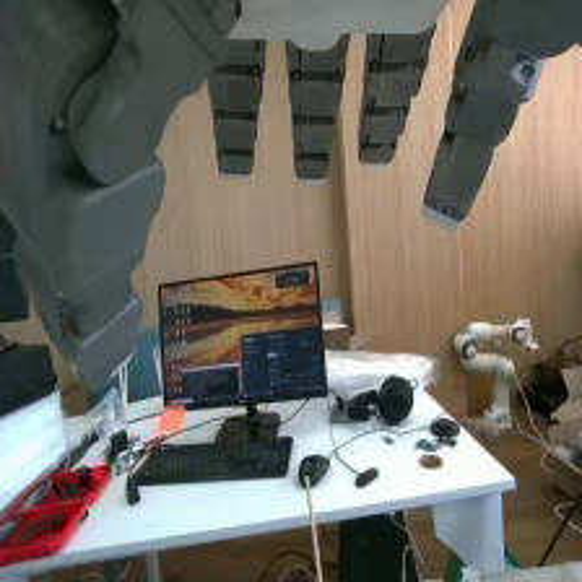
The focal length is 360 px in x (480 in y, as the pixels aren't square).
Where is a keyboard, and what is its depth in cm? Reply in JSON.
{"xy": [214, 461], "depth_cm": 100.9}
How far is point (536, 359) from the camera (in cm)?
293.1
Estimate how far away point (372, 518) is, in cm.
119.3
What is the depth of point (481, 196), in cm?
283.4
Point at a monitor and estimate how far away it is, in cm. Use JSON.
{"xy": [250, 339], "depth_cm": 115.7}
